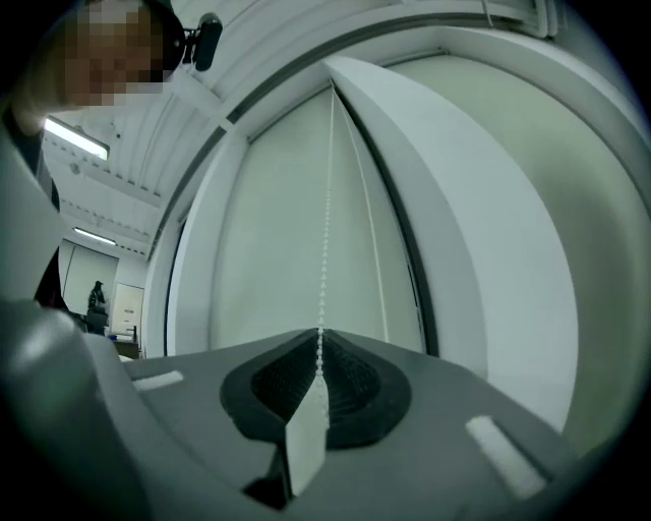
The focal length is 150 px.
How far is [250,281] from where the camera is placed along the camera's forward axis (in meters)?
0.45

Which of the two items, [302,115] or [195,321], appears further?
[302,115]

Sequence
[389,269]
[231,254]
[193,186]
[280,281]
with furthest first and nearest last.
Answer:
[193,186] > [231,254] > [280,281] > [389,269]

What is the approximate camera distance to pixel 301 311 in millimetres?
340

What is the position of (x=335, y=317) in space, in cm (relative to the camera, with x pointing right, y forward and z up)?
(1.9, 29.9, -12.3)

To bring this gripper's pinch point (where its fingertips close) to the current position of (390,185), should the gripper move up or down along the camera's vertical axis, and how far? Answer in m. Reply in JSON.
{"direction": "up", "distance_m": 0.222}

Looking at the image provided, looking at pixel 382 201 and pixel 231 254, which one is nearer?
pixel 382 201

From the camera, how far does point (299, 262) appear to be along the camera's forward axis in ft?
1.25

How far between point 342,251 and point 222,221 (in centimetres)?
67.4

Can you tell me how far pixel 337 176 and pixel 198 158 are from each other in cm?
161.5

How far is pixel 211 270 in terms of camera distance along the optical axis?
0.58 meters

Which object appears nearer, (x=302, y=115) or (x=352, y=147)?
(x=352, y=147)

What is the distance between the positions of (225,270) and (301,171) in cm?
47.6

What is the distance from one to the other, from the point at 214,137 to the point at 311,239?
1.48 meters

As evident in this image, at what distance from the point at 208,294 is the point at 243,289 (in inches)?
9.52

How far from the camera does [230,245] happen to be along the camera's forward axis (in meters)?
0.58

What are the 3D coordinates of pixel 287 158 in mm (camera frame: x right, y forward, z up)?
(-164, 579, 422)

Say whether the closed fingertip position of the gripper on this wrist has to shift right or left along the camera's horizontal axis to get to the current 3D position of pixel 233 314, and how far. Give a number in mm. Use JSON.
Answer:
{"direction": "left", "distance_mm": 303}

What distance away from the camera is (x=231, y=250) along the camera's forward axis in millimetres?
562

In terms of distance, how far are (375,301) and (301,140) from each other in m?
0.70

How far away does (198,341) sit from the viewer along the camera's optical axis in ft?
1.46

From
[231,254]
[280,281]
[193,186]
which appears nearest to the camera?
[280,281]

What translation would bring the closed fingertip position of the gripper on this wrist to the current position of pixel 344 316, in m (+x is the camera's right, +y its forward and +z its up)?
(0.043, 0.185, -0.065)

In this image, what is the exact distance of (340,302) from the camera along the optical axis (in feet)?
1.00

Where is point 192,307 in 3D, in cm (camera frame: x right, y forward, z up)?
(-51.5, 47.0, -19.5)

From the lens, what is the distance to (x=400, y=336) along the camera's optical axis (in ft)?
0.79

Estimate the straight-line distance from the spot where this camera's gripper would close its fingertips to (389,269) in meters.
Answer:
0.22
